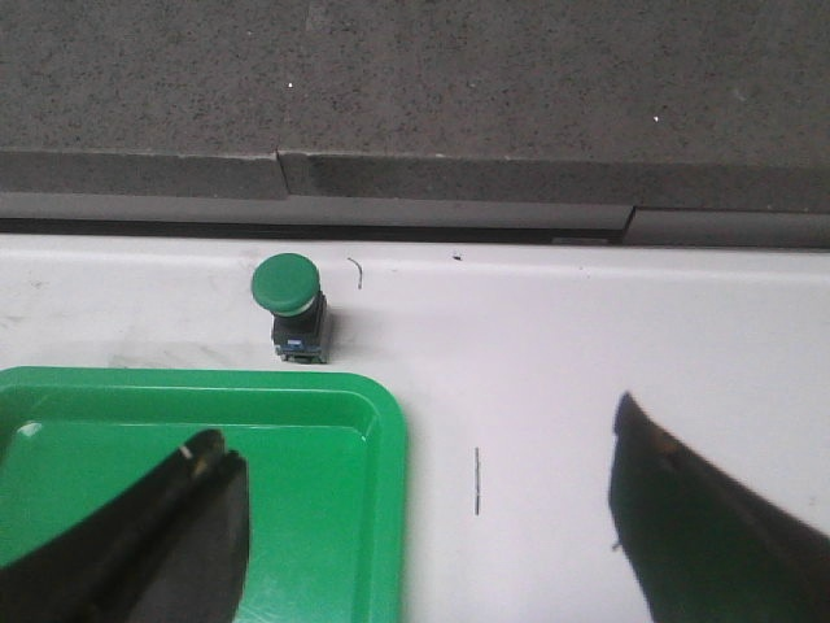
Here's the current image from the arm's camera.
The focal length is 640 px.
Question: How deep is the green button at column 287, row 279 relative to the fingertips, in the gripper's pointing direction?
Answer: roughly 9.3 in

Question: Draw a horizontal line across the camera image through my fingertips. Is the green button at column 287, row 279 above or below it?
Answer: above

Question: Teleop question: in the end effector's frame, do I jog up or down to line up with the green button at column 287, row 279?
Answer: down

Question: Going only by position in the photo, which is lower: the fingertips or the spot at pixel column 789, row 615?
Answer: the spot at pixel column 789, row 615

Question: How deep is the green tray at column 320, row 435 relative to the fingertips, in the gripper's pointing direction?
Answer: roughly 9.1 in

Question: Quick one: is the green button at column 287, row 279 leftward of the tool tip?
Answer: yes

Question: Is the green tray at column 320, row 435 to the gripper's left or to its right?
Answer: left

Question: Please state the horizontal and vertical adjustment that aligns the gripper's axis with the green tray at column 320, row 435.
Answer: 2.3 in left; 5.5 in down

